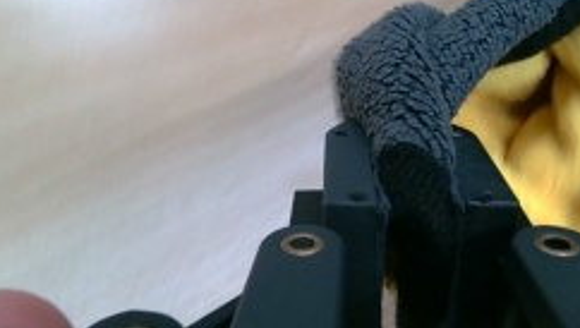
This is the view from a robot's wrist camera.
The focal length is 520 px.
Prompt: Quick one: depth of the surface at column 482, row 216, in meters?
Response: approximately 0.076 m

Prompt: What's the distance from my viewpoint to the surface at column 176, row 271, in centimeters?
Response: approximately 16.5 cm

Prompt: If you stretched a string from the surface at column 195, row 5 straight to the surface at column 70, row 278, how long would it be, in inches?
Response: approximately 4.7 in

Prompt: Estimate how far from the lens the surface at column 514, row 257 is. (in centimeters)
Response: approximately 7.1 cm

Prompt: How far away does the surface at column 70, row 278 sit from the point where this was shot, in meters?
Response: approximately 0.160 m

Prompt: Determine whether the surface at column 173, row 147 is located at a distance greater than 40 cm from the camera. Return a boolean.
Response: false

